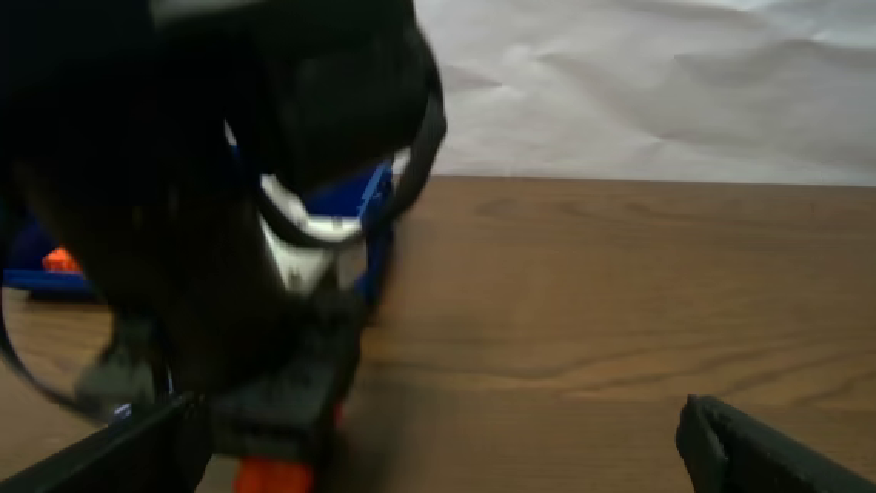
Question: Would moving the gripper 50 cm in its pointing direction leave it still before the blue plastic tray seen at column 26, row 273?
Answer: No

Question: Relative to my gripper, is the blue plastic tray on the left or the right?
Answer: Left

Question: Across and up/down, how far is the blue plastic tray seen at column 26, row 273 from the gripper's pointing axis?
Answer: 32.5 cm to the left / 12.6 cm down

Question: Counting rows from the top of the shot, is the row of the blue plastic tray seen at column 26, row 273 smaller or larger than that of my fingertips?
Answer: Smaller

